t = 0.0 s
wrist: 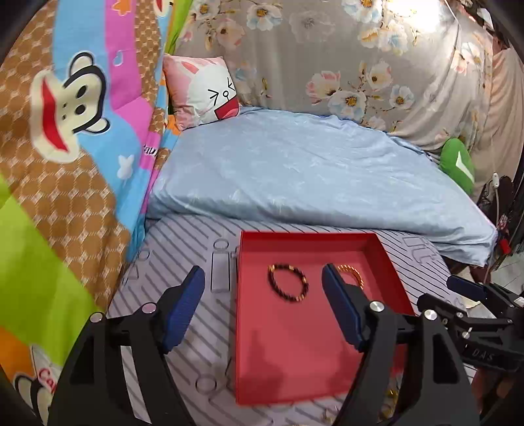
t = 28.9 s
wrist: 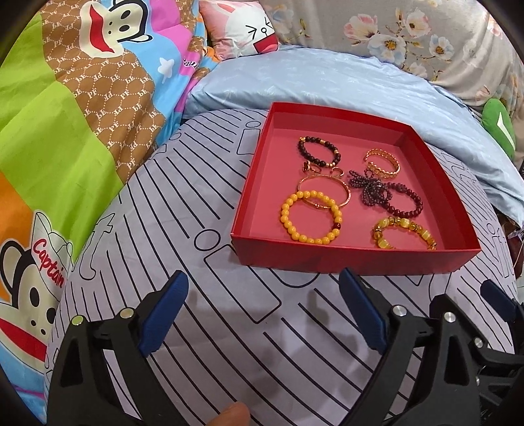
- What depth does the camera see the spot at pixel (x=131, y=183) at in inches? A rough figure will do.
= 10
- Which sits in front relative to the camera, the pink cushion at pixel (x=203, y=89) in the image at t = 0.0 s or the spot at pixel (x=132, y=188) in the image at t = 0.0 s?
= spot at pixel (x=132, y=188) in the image at t = 0.0 s
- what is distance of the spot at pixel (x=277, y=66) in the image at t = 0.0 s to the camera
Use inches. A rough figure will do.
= 32
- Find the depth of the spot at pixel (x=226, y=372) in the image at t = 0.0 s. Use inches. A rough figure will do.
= 7
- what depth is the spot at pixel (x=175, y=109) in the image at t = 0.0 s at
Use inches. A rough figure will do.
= 26
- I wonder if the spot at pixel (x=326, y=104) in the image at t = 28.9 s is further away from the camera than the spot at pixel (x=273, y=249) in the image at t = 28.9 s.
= Yes
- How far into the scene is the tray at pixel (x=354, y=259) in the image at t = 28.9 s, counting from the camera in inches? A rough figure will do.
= 5
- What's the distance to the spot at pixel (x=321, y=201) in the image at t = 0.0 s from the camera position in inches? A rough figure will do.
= 16
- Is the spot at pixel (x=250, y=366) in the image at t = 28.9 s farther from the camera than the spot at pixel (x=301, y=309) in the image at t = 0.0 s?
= No
